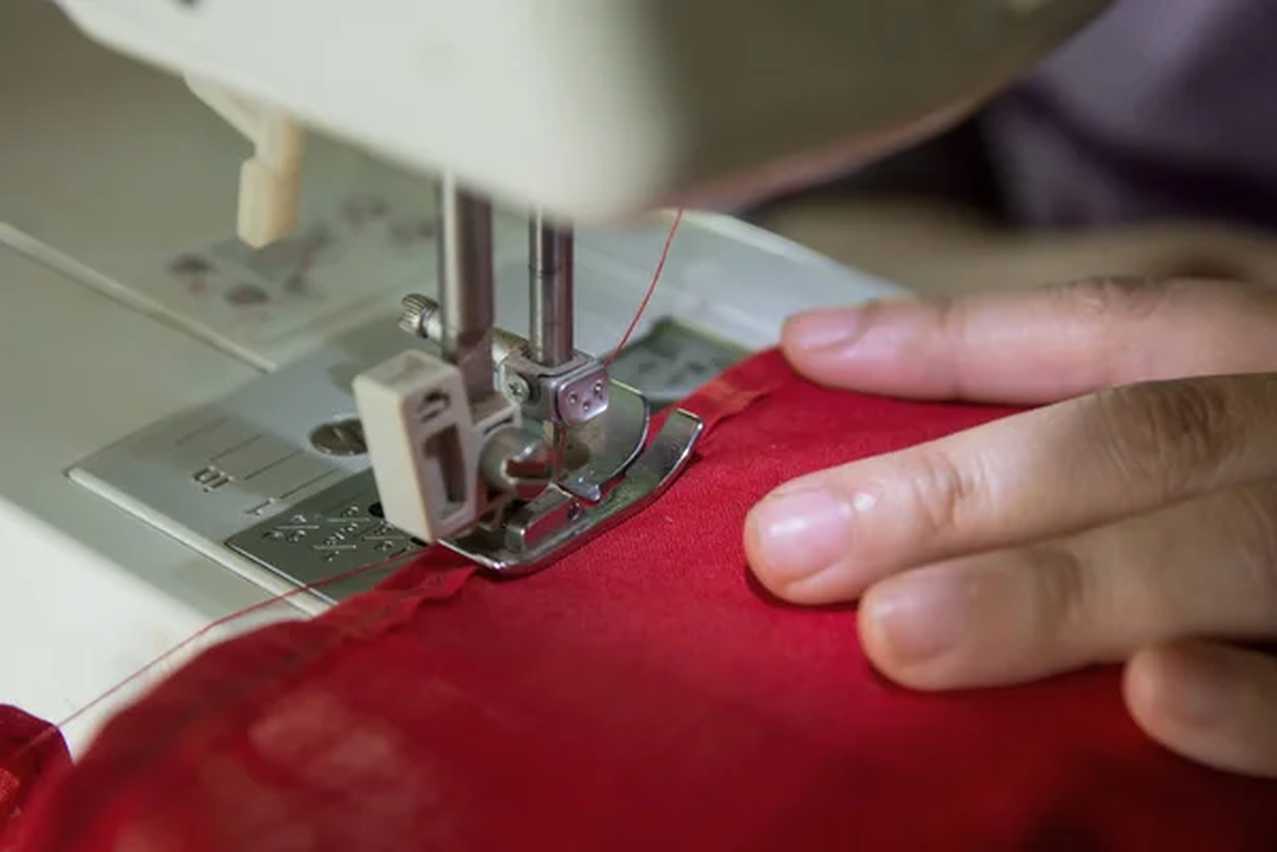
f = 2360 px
So how far away from us is the presser foot at pixel (584, 501) in this picture? [inches]
12 inches.
